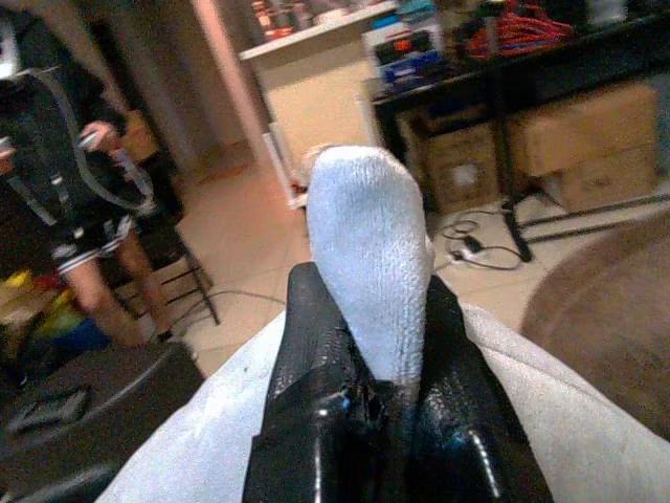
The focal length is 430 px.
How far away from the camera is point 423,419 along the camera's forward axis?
0.189 feet

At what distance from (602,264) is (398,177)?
58.0 centimetres

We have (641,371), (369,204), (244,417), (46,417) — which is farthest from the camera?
(46,417)

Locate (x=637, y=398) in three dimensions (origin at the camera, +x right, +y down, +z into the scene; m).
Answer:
(0.373, 0.186, 0.522)

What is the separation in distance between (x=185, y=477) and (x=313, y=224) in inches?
2.23

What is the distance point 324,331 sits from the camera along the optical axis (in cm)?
6.5

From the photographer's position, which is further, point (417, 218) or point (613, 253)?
point (613, 253)

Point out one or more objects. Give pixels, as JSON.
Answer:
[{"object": "person", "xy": [84, 198]}]

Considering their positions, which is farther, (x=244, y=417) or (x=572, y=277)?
(x=572, y=277)

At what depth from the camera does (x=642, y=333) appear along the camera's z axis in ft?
1.641

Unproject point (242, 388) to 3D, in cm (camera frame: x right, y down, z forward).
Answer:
(-2.0, 3.0, 9.1)

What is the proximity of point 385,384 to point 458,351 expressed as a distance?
0.59 inches

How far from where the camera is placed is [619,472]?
79mm

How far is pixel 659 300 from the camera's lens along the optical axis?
1.597 ft

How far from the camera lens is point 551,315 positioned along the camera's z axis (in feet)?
1.865

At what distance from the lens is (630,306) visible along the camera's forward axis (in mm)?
504

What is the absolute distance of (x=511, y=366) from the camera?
0.083 m

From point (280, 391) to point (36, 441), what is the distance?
1.205 m
